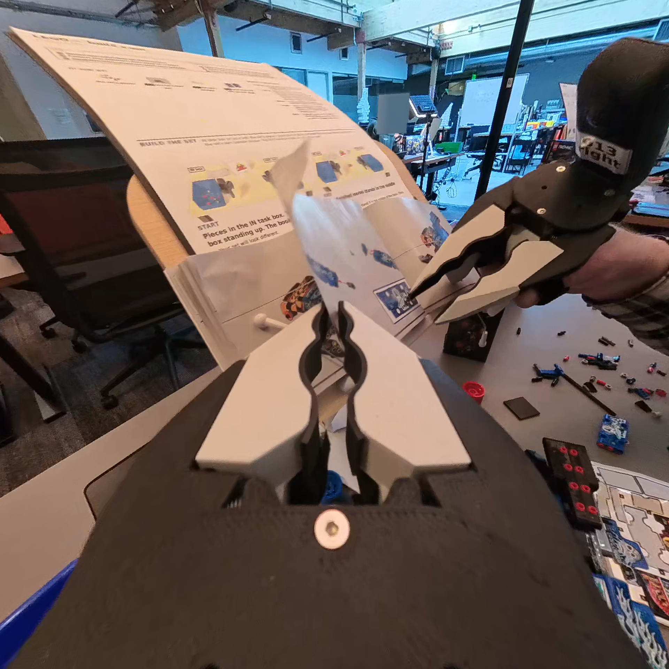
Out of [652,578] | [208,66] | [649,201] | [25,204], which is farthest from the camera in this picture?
[649,201]

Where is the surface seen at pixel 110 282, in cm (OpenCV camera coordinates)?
(-83.2, -19.4, 104.4)

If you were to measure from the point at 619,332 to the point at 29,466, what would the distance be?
1.958 meters

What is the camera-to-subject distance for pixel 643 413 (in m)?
0.384

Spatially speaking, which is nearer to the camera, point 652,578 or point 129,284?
point 652,578

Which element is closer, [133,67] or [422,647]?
[422,647]

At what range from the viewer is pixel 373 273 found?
0.228 m

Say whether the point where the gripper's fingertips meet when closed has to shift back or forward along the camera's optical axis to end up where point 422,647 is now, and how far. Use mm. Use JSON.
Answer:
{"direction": "back", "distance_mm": 114}

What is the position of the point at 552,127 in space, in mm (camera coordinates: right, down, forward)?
(3440, -3269, 4430)

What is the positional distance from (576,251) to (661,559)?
300 mm

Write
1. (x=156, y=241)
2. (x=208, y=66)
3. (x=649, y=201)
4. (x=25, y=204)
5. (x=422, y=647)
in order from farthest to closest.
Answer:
1. (x=649, y=201)
2. (x=25, y=204)
3. (x=208, y=66)
4. (x=156, y=241)
5. (x=422, y=647)

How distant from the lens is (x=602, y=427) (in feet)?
1.187

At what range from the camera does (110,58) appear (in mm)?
264

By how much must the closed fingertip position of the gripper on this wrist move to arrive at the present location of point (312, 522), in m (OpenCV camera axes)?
(-0.004, 0.049, -0.101)

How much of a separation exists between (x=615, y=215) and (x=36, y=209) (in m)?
1.228

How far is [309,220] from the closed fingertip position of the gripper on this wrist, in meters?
0.045

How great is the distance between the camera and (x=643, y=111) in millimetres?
147

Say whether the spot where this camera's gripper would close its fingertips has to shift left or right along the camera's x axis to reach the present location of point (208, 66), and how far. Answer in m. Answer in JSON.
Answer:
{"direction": "left", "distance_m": 0.145}

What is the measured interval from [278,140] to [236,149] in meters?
0.053

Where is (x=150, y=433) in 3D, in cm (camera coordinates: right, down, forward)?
(-25.9, 13.9, 39.4)

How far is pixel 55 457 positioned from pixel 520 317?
1750 millimetres

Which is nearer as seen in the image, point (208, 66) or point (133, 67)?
point (133, 67)

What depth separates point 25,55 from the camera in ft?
14.042

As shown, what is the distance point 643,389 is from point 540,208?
39.5 centimetres

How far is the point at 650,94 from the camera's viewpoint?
5.51 inches

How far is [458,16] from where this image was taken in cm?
479.4

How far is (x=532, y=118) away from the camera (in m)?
4.689
